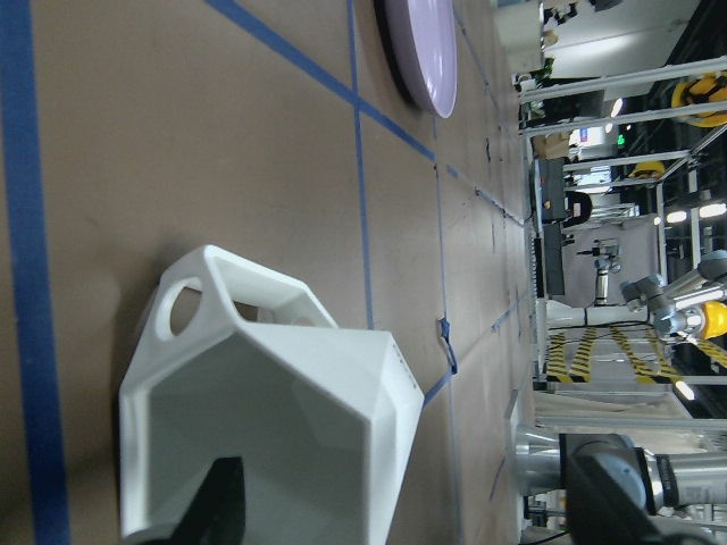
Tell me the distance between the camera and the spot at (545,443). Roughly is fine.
109cm
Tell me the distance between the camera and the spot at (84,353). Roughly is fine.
14cm
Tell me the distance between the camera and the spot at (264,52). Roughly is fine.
24cm
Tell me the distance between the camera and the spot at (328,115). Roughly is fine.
31cm
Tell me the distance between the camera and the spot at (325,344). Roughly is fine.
16cm
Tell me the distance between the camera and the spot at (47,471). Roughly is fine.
13cm
